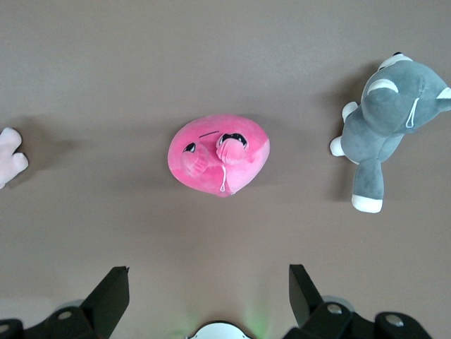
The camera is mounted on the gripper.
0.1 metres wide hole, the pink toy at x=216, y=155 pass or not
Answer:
no
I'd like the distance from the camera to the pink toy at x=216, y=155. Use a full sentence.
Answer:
The estimated depth of the pink toy at x=216, y=155 from the camera is 0.437 metres.
